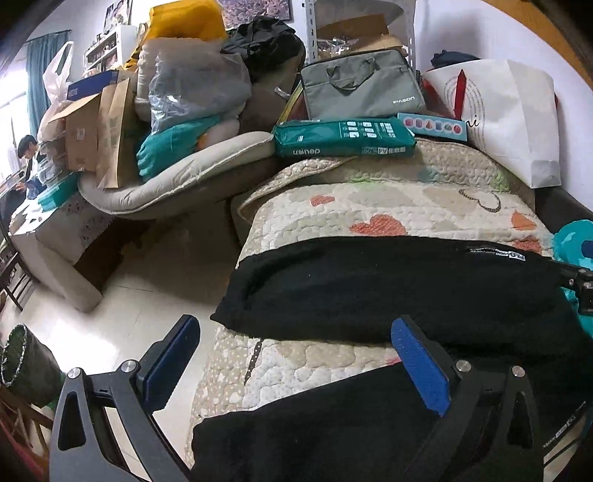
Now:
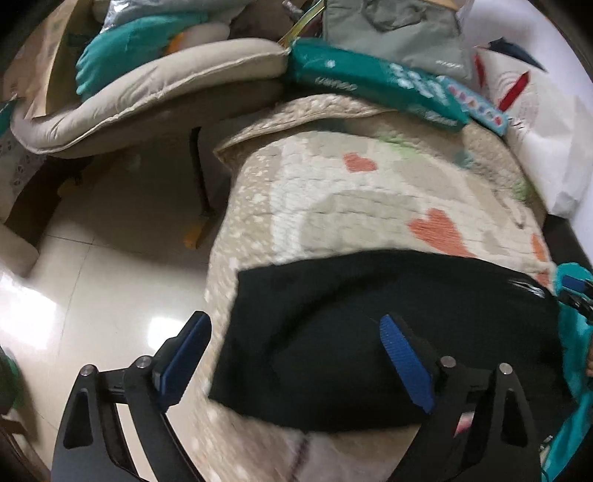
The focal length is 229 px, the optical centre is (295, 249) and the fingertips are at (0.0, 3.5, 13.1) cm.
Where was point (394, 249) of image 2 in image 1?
[327, 237]
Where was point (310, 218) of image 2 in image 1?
[283, 233]
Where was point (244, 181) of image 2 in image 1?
[252, 224]
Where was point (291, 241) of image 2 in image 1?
[270, 245]
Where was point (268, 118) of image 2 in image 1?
[266, 184]
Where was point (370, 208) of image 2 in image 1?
[321, 222]
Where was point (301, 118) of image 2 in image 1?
[286, 181]
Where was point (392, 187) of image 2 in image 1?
[342, 208]
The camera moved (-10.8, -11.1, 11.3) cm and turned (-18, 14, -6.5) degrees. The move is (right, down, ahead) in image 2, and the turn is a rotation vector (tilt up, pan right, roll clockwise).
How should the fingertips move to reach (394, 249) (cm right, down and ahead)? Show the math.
In image 1: (327, 237)
Lens distortion: small
Without the rotation = (327, 237) rotated by (18, -14, 6.5) degrees = (276, 162)
Shift in x = 276 - 394 = -118 px
Pixels from centre = 276 - 295 = -19 px
Depth = (focal length × move right - pixels from centre × move ahead) / shift = (229 × (-10.8) - (-19) × 11.3) / (-118) = (-2473.2 - (-214.7)) / (-118) = -2258.5 / (-118) = 19.1 cm
Right of the camera ≈ 8.9 cm
Down from the camera ≈ -0.1 cm
From the fingertips = (right, down, depth) - fingertips = (8.9, -0.1, 19.1) - (0.0, 3.5, 13.1) = (8.9, -3.6, 6.0) cm
Between the fingers? no
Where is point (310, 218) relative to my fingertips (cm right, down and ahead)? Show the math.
In image 1: (283, 233)
Lens distortion: small
Without the rotation = (283, 233) rotated by (18, -14, 6.5) degrees = (228, 149)
Shift in x = 228 - 310 = -82 px
Pixels from centre = 228 - 295 = -67 px
Depth = (focal length × move right - pixels from centre × move ahead) / shift = (229 × (-10.8) - (-67) × 11.3) / (-82) = (-2473.2 - (-757.1)) / (-82) = -1716.1 / (-82) = 20.9 cm
Right of the camera = (x - centre x) × depth / focal length = (310 - 295) × 20.9 / 229 = 1.4 cm
Down from the camera = (y - centre y) × depth / focal length = (218 - 249) × 20.9 / 229 = -2.8 cm
From the fingertips = (right, down, depth) - fingertips = (1.4, -2.8, 20.9) - (0.0, 3.5, 13.1) = (1.4, -6.3, 7.8) cm
Between the fingers? no
